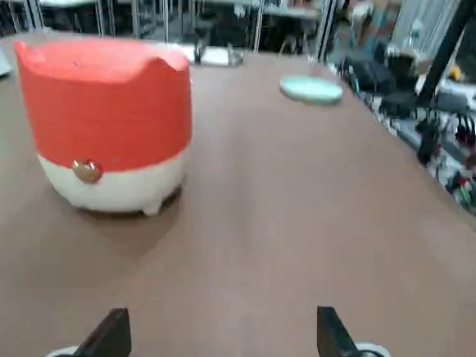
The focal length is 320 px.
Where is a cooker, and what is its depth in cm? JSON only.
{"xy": [104, 124], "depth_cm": 30.2}
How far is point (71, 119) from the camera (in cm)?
29.6
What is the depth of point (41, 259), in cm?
32.7
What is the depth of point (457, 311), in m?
0.328
